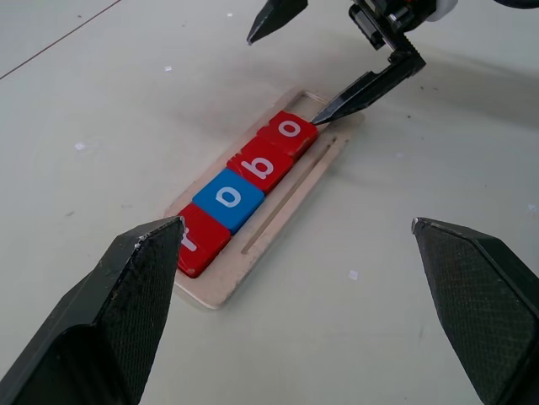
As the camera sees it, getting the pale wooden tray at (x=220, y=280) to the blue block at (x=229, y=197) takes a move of 0.002 meters to the right, 0.044 meters up and 0.022 meters forward.
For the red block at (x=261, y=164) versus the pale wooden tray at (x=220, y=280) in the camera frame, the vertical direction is up.
